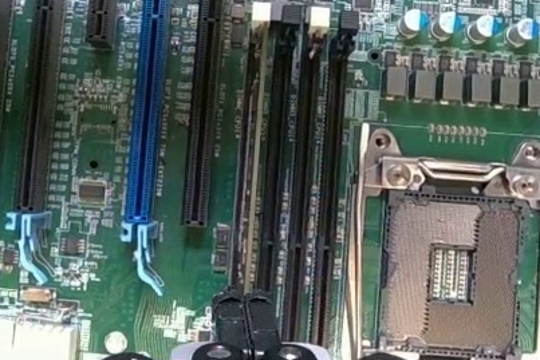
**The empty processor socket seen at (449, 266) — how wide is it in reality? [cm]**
4.8 cm

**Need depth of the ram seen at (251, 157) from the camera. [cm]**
19.6 cm

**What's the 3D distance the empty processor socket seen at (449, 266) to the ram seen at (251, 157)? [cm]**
8.3 cm

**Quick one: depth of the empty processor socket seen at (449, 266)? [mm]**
192 mm

